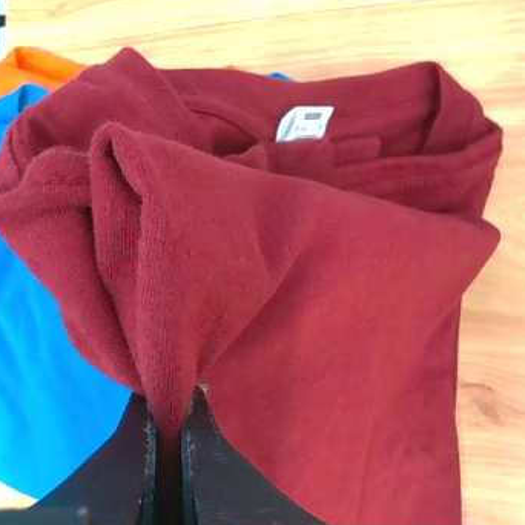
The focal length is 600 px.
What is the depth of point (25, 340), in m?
0.32
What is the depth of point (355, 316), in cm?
20.3
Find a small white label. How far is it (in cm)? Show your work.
Location: (304, 123)
Endpoints: (280, 123), (327, 123)
Size in the image = 327 - 280 = 47 px
Actual size ~ 2.1 cm
Depth = focal length * actual size / size in the image = 600 * 2.1 / 47 = 26.8 cm
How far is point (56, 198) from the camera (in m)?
0.13
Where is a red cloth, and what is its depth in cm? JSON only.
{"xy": [293, 297], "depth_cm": 17.7}
